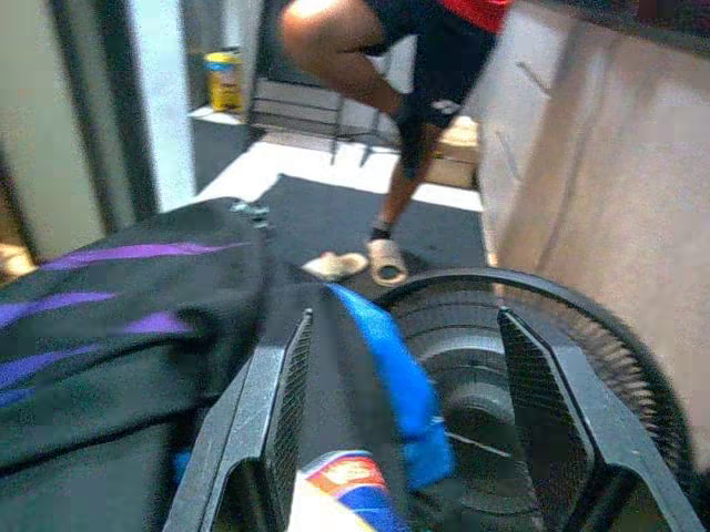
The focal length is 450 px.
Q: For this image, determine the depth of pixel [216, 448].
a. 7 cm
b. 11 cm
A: a
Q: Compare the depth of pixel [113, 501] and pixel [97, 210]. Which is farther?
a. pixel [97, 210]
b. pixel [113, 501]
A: a
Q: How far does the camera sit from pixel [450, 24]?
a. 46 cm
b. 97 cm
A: b
